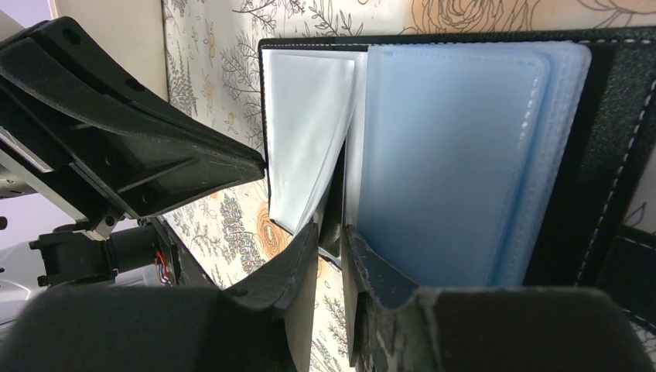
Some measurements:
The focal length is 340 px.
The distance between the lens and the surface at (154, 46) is 31 centimeters.
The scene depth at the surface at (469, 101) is 9 centimeters.
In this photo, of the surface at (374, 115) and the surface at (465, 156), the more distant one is the surface at (374, 115).
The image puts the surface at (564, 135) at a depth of 8 centimeters.
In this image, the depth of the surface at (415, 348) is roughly 4 centimeters.
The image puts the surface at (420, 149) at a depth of 11 centimeters.
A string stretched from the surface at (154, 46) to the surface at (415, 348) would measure 36 centimeters.
